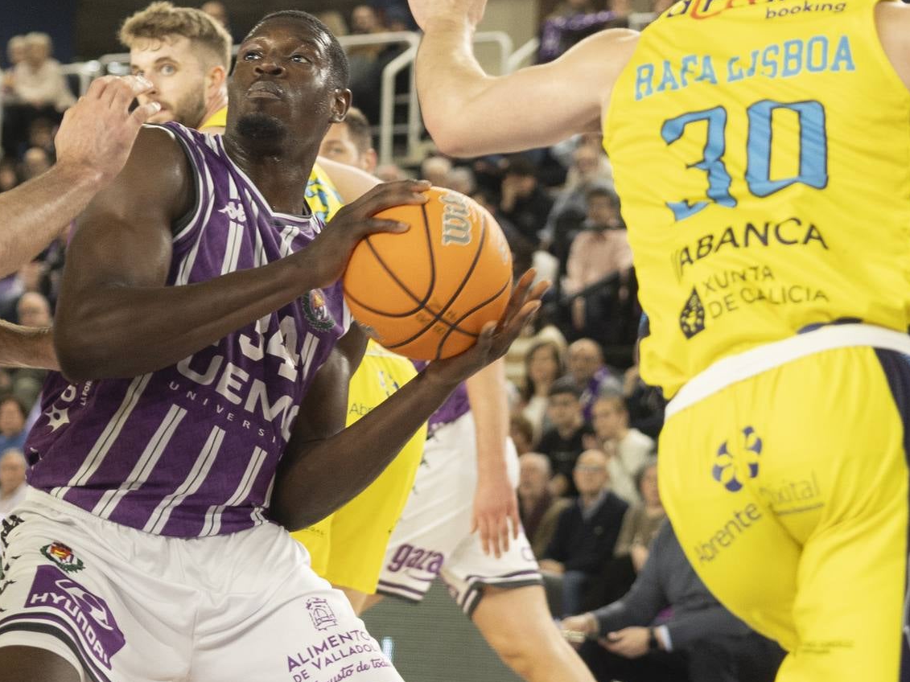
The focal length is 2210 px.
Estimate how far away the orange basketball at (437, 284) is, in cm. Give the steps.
Edge pixels: (430, 187), (430, 361)
True size: about 29.6 cm
Size in pixels = 361 - 187 = 174 px
Depth = focal length * true size / size in pixels = 2210 * 29.6 / 174 = 376.0 cm
